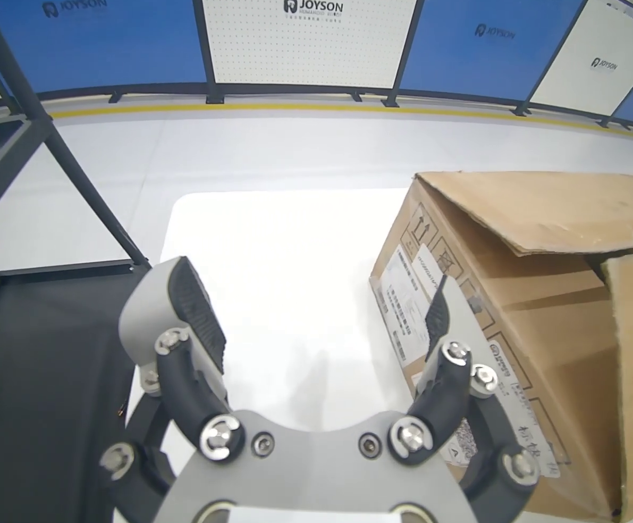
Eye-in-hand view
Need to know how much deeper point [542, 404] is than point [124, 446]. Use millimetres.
62
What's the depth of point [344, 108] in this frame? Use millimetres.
2060
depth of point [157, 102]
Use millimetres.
1872
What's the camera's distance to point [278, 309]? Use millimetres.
307
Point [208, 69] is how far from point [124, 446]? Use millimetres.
2379
